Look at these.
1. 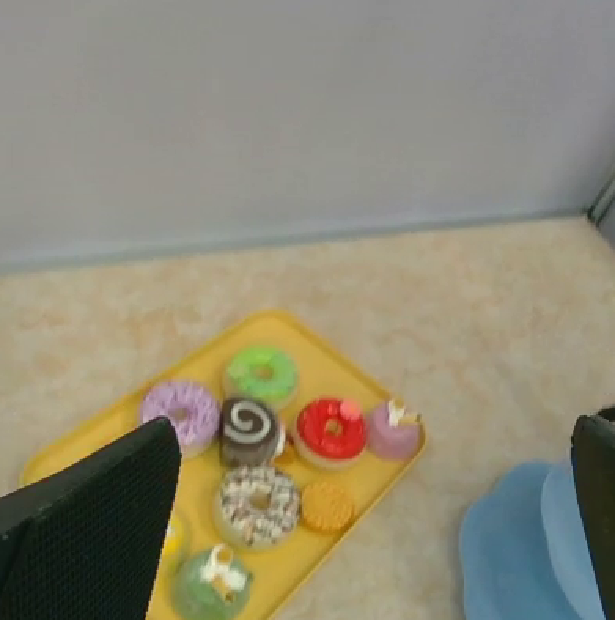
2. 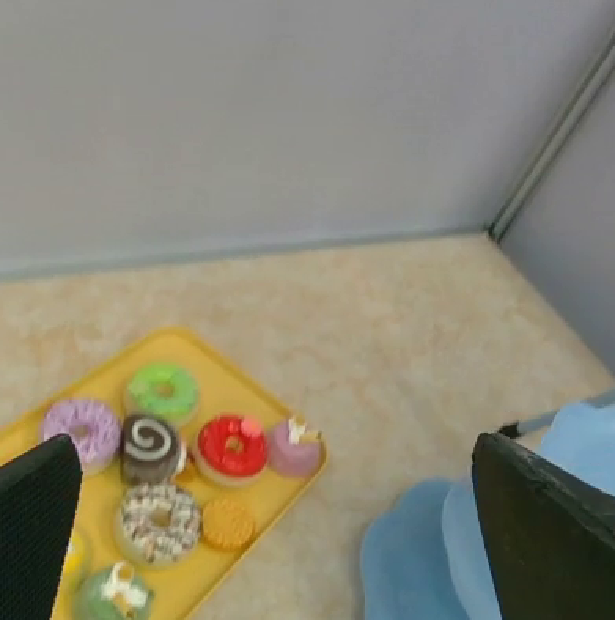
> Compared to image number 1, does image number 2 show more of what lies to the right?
yes
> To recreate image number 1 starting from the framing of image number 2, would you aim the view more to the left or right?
left
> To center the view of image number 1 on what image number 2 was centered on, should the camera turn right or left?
right
